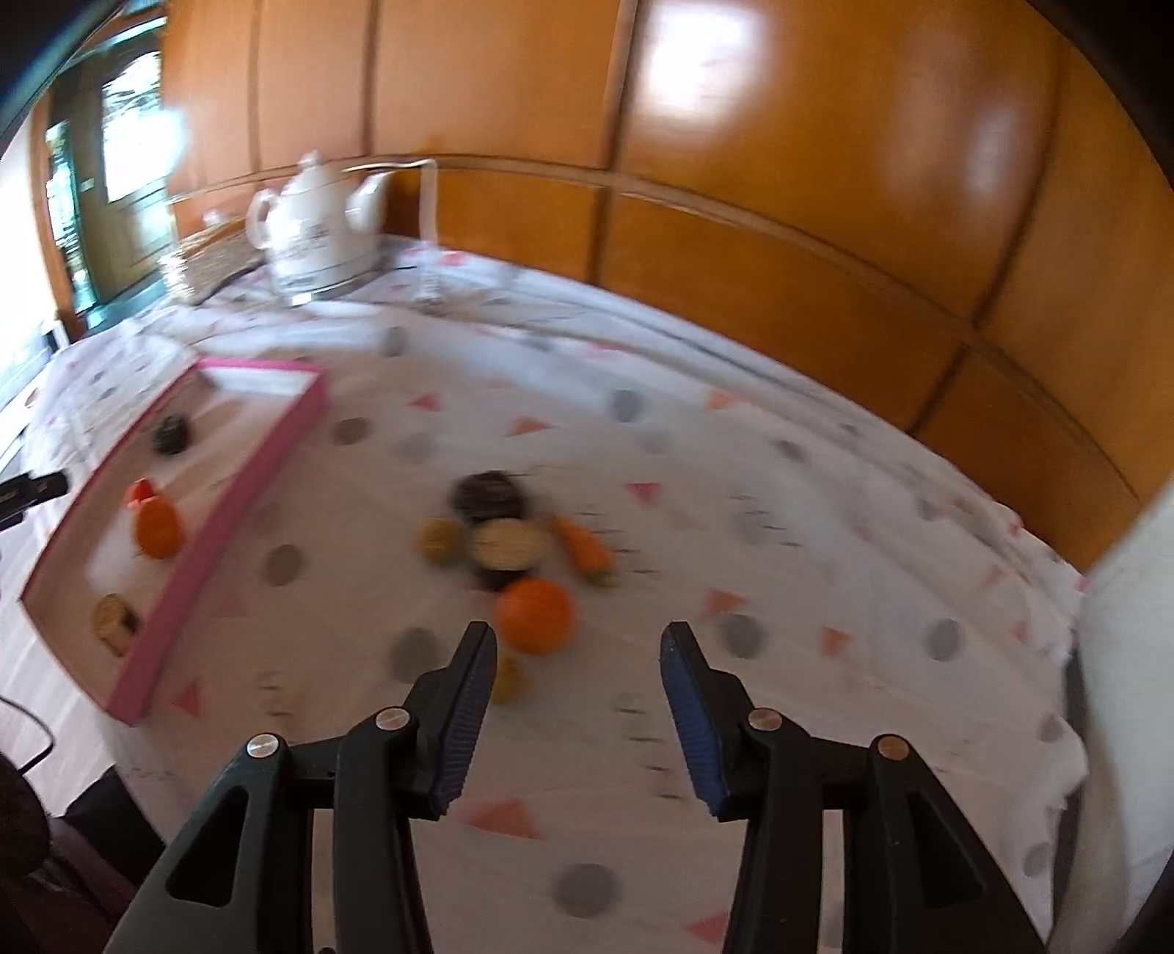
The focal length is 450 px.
### Tell me how wide the dark round fruit at pixel [486, 494] is. (in cm) Return JSON.
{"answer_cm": 4.2}

### Which of the pink-rimmed shallow box and the orange at pixel [532, 610] is at the greater distance from the camera? Return JSON.
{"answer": "pink-rimmed shallow box"}

### What would you say the width of the orange at pixel [532, 610] is in cm? Return JSON.
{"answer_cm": 4.0}

### Roughly how far is the orange at pixel [532, 610] from the dark round fruit at pixel [486, 494] in the actual scene in cm? Return JSON.
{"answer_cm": 7.7}

